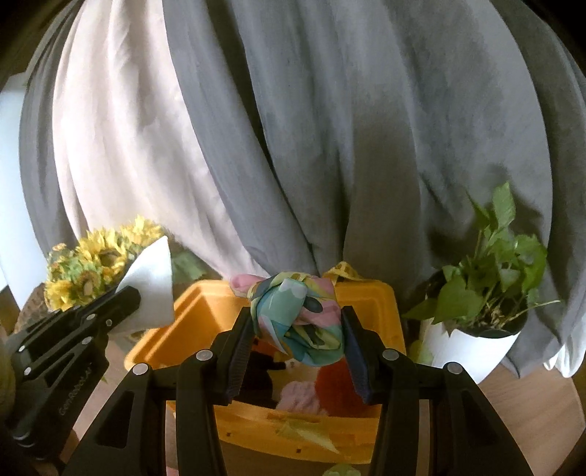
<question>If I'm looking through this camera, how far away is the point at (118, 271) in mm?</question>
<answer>245</answer>
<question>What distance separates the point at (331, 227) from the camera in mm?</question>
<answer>329</answer>
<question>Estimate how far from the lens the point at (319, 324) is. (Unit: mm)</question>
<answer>99</answer>
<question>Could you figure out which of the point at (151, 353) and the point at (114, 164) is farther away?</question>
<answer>point at (114, 164)</answer>
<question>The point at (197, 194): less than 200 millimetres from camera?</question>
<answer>Nope.</answer>
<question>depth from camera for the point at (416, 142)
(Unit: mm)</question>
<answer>271</answer>
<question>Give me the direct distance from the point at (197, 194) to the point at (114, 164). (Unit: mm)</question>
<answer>210</answer>
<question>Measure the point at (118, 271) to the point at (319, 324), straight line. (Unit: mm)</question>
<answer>300</answer>
